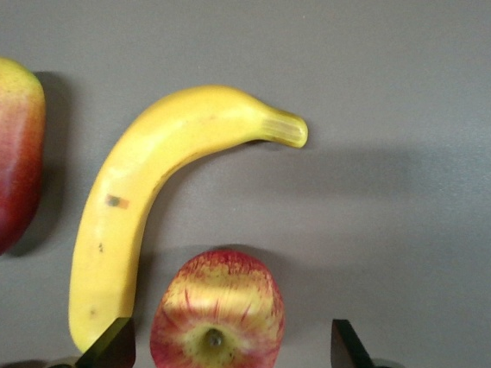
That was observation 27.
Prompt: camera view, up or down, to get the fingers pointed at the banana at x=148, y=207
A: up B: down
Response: A: up

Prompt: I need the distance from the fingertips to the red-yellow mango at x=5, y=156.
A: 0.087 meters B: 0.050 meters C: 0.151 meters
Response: C: 0.151 meters

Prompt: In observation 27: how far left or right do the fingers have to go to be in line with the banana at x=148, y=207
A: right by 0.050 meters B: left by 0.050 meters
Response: B: left by 0.050 meters

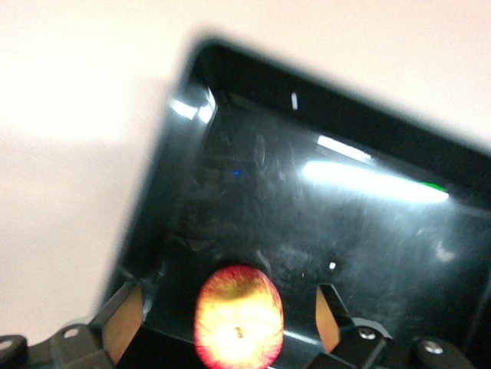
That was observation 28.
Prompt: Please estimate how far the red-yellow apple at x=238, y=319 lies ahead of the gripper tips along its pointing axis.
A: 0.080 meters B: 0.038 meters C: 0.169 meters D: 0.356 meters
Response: B: 0.038 meters

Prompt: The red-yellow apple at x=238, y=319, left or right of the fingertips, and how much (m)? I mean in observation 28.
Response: Right by 0.004 meters

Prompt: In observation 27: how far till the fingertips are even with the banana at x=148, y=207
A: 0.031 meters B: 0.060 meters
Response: A: 0.031 meters

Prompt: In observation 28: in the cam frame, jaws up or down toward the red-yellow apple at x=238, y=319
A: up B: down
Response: B: down

